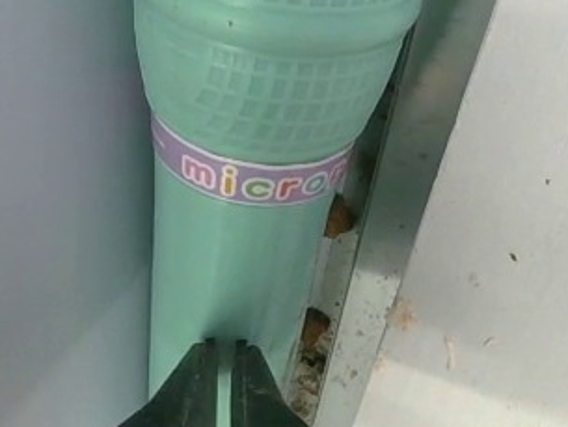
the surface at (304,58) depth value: 9.9 centimetres
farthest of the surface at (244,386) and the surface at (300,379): the surface at (300,379)
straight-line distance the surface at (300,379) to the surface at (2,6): 11.6 centimetres
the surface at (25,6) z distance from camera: 9.6 centimetres
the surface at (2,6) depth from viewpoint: 9.3 centimetres
